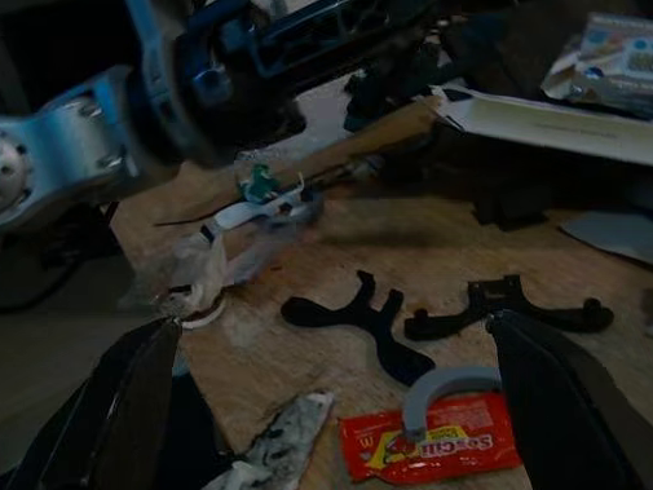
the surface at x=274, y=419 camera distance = 23.0 centimetres
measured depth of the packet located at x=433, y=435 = 20.8 centimetres
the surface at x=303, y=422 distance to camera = 22.3 centimetres
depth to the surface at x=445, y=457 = 20.1 centimetres
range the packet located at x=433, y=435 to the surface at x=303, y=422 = 5.5 centimetres
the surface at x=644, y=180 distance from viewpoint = 30.5 centimetres
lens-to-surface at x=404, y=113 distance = 37.1 centimetres
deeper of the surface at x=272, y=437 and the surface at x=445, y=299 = the surface at x=445, y=299
